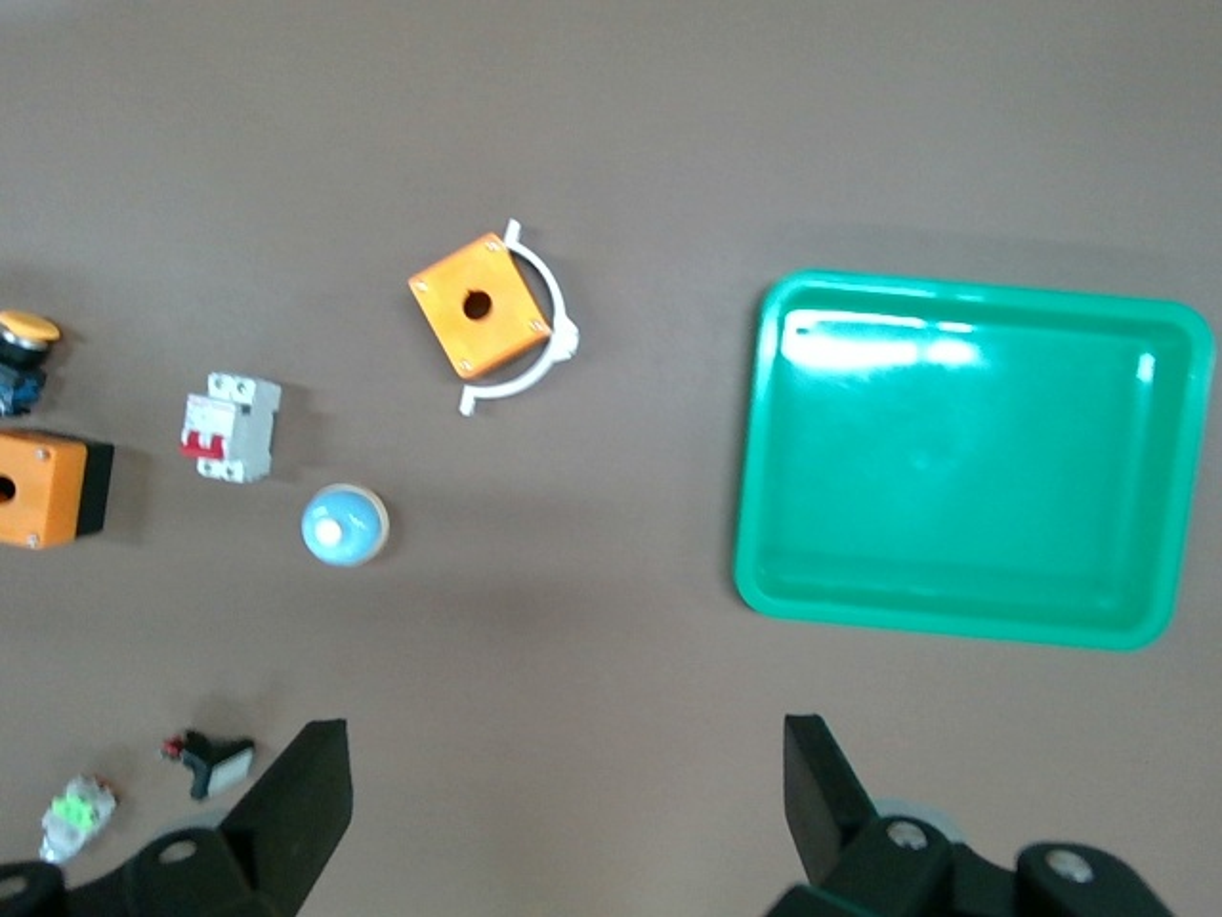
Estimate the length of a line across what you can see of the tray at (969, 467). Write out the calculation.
Real span ~ 26.1 cm
Edge pixels: (957, 633), (990, 287)
Apparent span = sqrt((990 - 957)**2 + (633 - 287)**2) = 348 px
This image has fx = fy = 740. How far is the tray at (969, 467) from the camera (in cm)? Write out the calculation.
Distance = focal length * real span / apparent span = 740 * 26.1 / 348 = 55.5 cm
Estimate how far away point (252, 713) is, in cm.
61.7
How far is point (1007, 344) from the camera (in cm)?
56.6
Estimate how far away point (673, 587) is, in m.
0.59
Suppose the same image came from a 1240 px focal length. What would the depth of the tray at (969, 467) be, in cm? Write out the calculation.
Distance = focal length * real span / apparent span = 1240 * 26.1 / 348 = 93.0 cm
